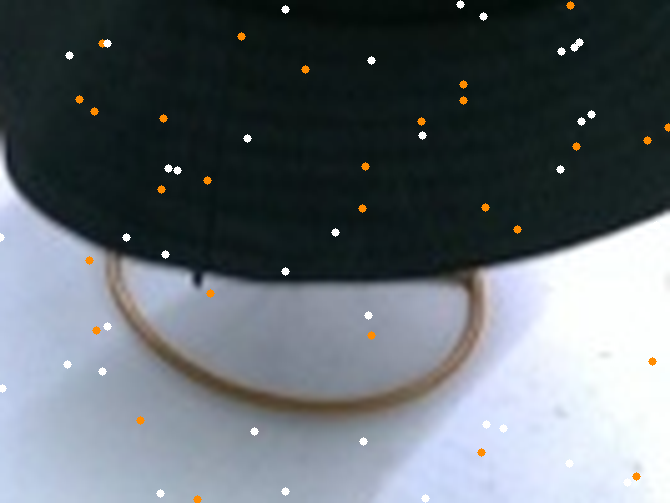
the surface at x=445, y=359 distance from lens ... 0.44 m
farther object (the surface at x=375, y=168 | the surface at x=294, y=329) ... the surface at x=294, y=329
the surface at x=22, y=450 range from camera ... 0.37 m
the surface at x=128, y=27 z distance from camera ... 0.26 m
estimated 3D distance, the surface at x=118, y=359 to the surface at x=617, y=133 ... 0.21 m
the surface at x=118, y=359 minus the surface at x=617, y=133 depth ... 0.12 m
